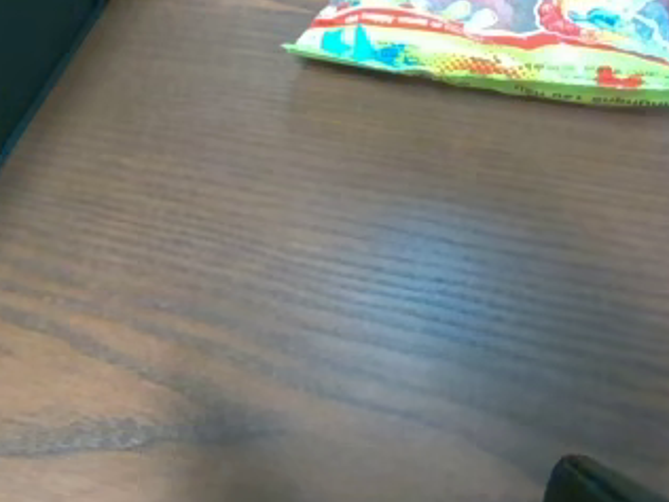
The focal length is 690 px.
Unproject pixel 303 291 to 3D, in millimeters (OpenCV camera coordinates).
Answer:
(-11, 13, 224)

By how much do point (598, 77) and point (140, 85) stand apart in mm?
166

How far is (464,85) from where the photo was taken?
0.912 ft

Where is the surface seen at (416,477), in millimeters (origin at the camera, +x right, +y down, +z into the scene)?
(21, 62, 195)

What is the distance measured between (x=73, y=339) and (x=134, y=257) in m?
0.04

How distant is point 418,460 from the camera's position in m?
0.20

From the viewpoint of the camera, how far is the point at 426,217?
9.58 inches

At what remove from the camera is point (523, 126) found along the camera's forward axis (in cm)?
26.9

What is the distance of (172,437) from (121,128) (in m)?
0.13

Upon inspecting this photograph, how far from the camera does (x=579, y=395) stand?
8.38 inches

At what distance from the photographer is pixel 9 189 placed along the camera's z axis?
23.9 centimetres

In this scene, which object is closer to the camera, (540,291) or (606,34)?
(540,291)

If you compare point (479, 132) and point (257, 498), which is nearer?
point (257, 498)

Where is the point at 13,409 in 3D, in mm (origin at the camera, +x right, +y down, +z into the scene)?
(-97, 49, 194)

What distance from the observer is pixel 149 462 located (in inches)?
7.48

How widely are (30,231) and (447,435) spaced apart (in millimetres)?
152

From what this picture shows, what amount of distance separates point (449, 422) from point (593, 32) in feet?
0.49

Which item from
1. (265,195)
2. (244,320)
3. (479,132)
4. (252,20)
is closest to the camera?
(244,320)

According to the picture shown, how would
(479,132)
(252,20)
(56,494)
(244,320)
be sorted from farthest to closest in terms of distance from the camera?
1. (252,20)
2. (479,132)
3. (244,320)
4. (56,494)

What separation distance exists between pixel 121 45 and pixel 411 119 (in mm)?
125

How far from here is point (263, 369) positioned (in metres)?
0.21

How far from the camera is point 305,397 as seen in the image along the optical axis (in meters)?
0.20

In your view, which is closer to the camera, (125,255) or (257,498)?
(257,498)
